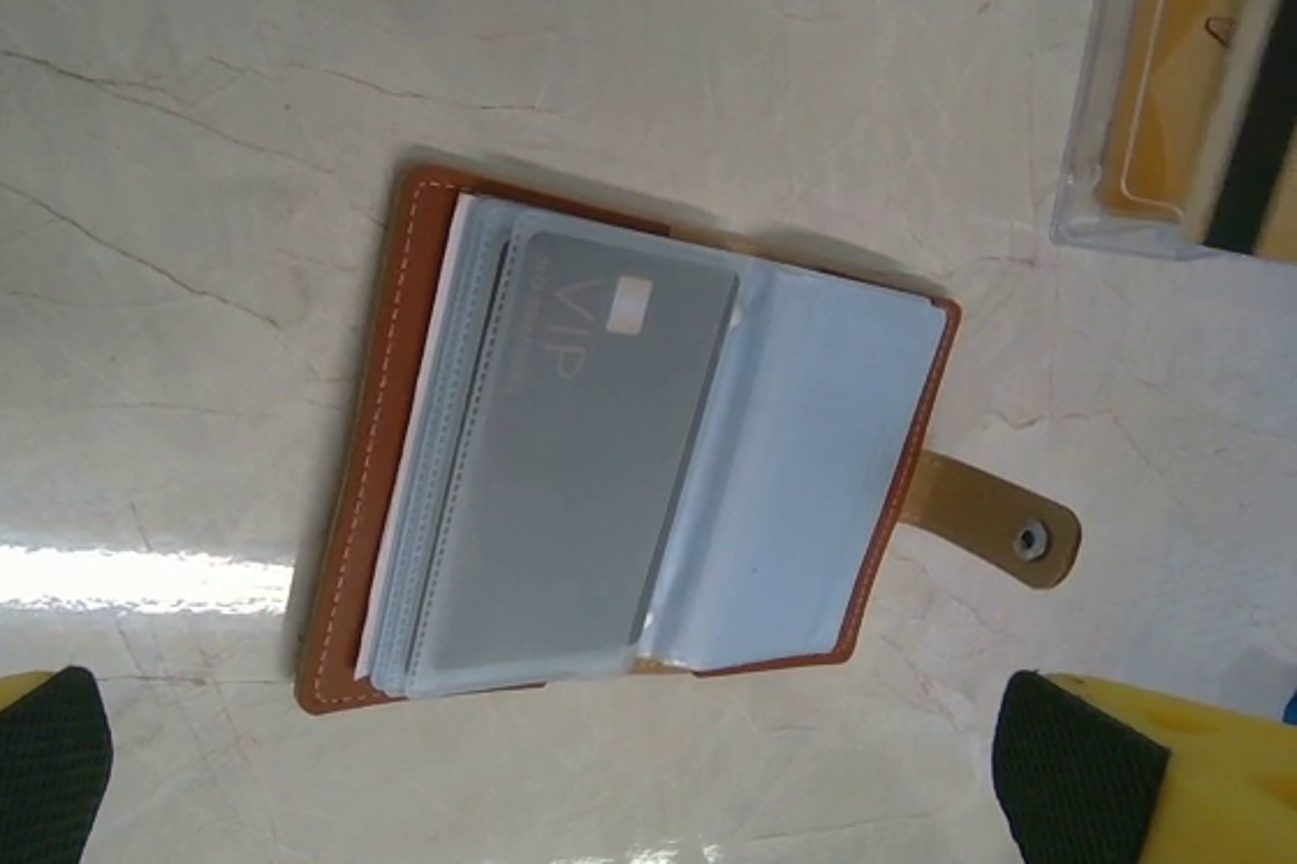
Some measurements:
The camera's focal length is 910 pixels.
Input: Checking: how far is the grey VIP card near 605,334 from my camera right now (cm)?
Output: 17.4 centimetres
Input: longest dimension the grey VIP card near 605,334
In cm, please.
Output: 8.7 centimetres
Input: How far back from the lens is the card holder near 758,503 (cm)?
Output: 21.1 centimetres
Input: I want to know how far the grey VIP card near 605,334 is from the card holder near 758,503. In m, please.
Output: 0.065 metres
